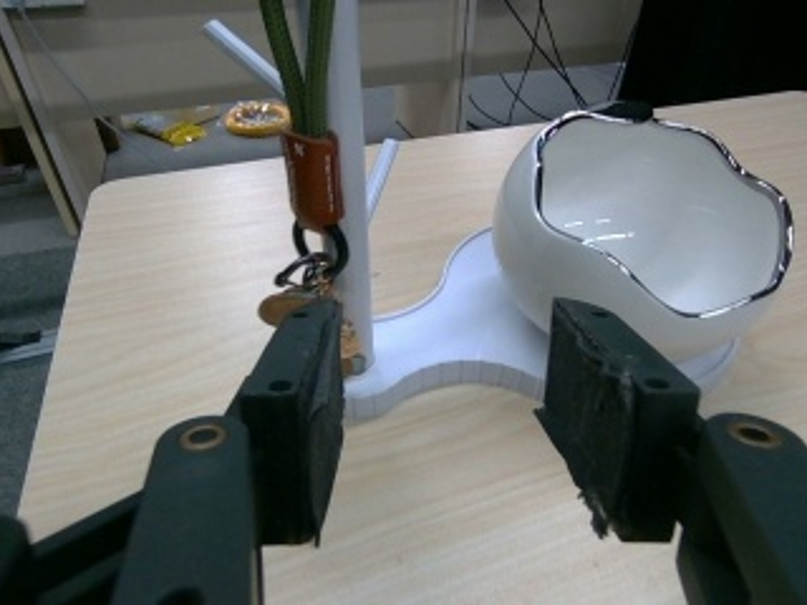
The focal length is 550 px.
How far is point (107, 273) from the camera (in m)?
0.354
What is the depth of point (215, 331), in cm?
31.3
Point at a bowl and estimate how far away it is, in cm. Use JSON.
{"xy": [641, 230], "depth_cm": 31.0}
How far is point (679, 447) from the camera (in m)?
0.073
